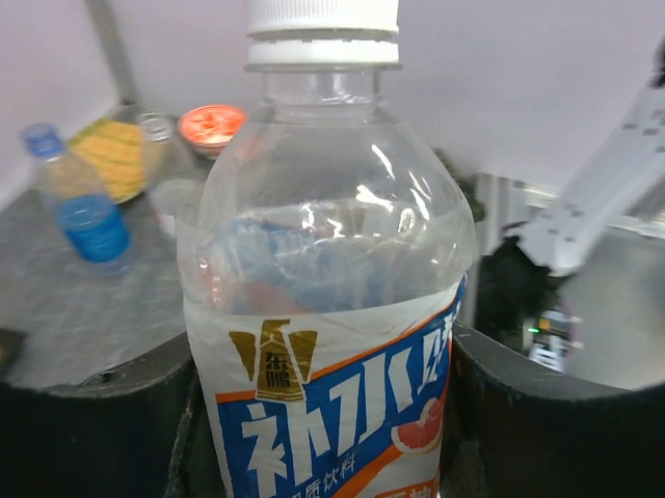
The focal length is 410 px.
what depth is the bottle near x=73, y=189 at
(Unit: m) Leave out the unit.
0.441
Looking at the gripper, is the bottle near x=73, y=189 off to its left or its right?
left
